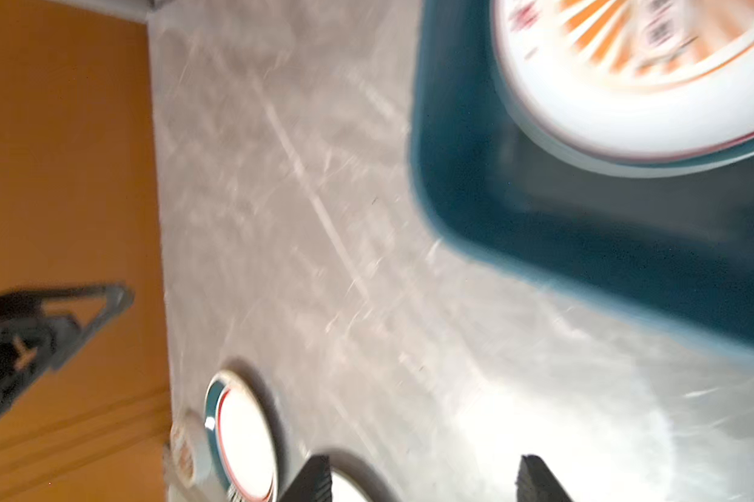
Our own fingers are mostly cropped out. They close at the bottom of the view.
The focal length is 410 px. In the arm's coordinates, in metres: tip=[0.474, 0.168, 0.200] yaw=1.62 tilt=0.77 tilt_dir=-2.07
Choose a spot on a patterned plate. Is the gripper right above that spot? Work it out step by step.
Patterned plate: at (688, 13)
Spot straight below the gripper: (620, 309)
Error right in the image: about 0.030 m
Error up in the image: about 0.136 m
Image right, in the arm's axes = (cos(yaw), sin(yaw)) = (cos(1.62), sin(1.62)) = (-0.049, 0.999)
Image up, in the arm's axes = (-sin(yaw), cos(yaw)) = (-0.999, -0.049)
Move = error right * image right + error up * image up = 0.030 * (-0.049, 0.999) + 0.136 * (-0.999, -0.049) = (-0.137, 0.023) m
New position = tip + move = (0.474, 0.168) + (-0.137, 0.023) = (0.337, 0.191) m
Length of the move = sqrt((-0.137)^2 + 0.023^2) = 0.139 m
Lined up (within 0.02 m)? 0.139 >= 0.02, so no
